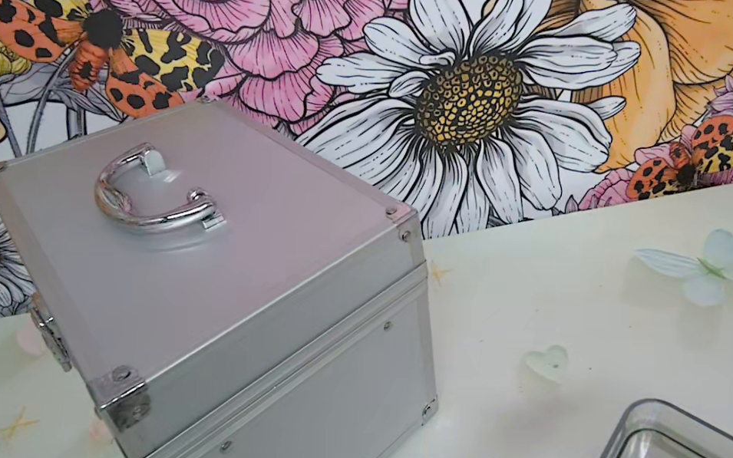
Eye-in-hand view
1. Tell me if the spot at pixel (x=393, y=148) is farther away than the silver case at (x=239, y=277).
yes
